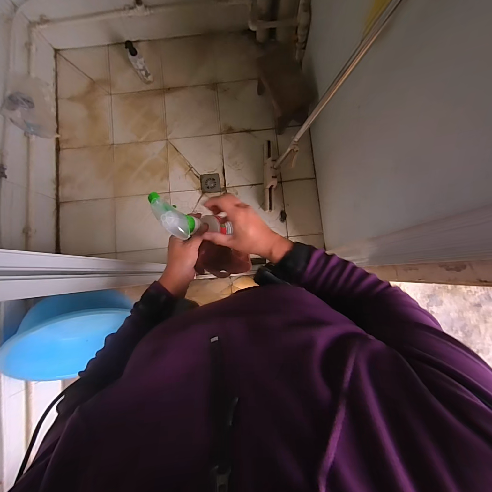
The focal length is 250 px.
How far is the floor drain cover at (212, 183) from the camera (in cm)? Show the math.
Endpoints: (200, 183), (220, 183)
Actual size ≈ 11.1 cm
Size in the image = 220 − 200 = 20 px
Distance = focal length × actual size ÷ size in the image = 250 × 11.1 ÷ 20 = 138.8 cm
